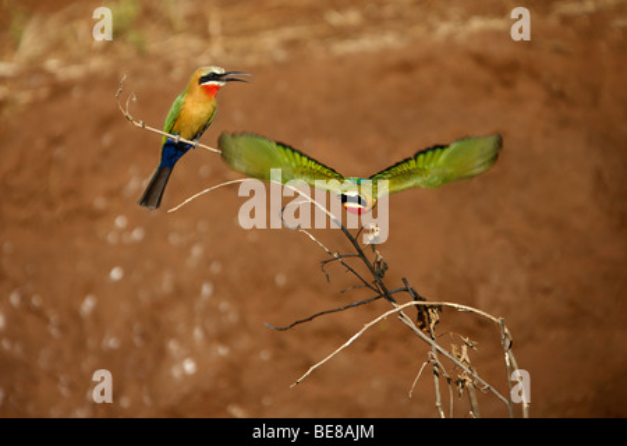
* **the bare twig near (152, 128) - width:** 0.005 m
* **depth to the flying bee-eater near (354, 187):** 1.107 m
* **the flying bee-eater near (354, 187) overall length:** 0.284 m
